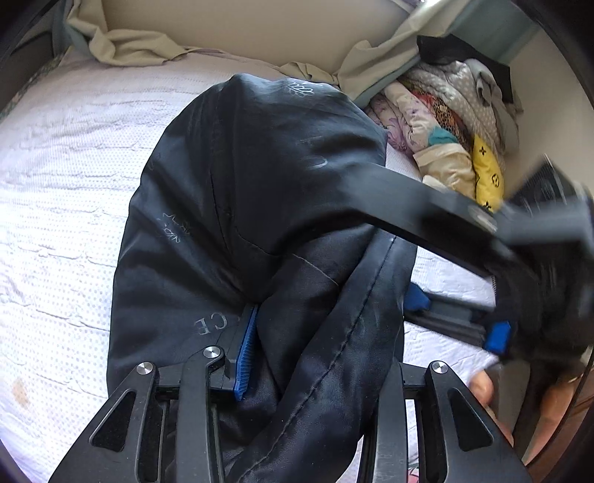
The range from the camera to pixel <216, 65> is 509 millimeters.
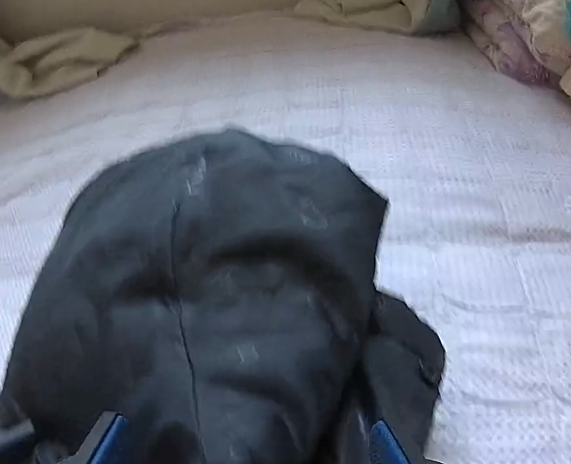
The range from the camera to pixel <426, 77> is 555 millimeters.
